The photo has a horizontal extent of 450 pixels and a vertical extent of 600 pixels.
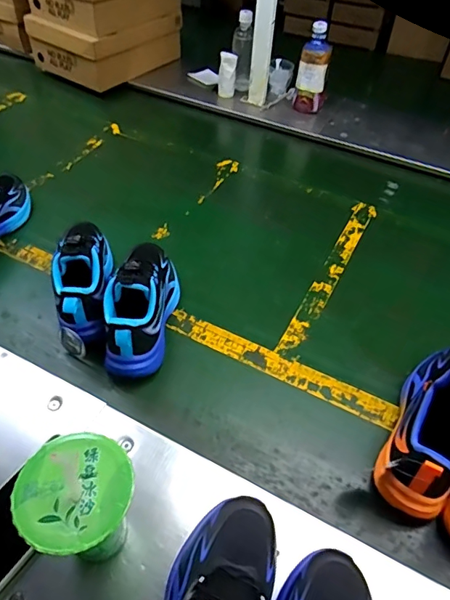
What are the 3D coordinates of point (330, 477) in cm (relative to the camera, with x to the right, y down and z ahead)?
(12.4, 20.9, 53.7)

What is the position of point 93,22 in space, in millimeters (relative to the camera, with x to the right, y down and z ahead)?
(-299, -631, 1041)

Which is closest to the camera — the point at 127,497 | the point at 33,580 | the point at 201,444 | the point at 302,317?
the point at 127,497

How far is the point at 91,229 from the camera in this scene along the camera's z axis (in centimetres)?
75.1

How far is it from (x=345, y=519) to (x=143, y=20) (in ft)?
3.882

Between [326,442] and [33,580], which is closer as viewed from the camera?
[33,580]

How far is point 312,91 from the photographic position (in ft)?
3.532

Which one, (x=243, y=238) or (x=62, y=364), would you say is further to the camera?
(x=243, y=238)

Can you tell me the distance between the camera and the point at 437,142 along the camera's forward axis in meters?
1.035

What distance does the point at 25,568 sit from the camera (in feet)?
1.463

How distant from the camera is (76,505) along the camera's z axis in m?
0.364

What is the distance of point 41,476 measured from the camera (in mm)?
377

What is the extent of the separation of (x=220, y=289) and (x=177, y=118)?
671mm

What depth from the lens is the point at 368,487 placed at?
0.533m

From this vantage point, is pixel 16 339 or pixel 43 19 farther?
pixel 43 19

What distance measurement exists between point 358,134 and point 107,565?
987mm

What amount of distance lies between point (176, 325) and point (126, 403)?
139mm

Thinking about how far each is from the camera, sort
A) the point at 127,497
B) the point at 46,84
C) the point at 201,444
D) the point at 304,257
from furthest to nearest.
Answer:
1. the point at 46,84
2. the point at 304,257
3. the point at 201,444
4. the point at 127,497

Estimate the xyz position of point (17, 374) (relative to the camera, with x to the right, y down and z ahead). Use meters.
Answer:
(-0.269, 0.097, 0.592)

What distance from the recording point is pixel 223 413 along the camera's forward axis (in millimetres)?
582

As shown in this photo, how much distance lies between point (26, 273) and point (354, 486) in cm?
58.0

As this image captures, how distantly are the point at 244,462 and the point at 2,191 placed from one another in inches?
23.83

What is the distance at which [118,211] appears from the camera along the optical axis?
928 mm
